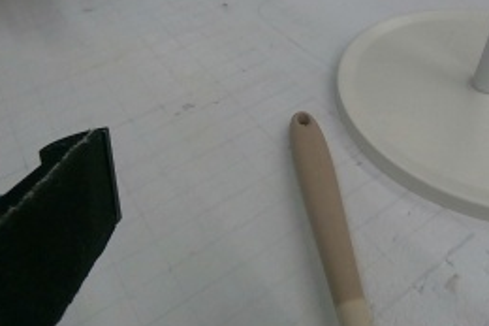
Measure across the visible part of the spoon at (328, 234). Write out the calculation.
True span ≈ 1.8 cm
Edges: (314, 238), (348, 229)
Span in the image = √((348 − 314)² + (238 − 229)²) = 35 px
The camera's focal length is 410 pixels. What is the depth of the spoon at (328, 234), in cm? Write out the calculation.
Depth = focal length × true span ÷ span in the image = 410 × 1.8 ÷ 35 = 21.1 cm
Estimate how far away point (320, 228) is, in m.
0.211
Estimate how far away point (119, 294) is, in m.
0.199
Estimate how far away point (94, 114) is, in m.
0.294
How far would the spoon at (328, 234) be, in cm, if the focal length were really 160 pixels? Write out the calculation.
Depth = focal length × true span ÷ span in the image = 160 × 1.8 ÷ 35 = 8.2 cm
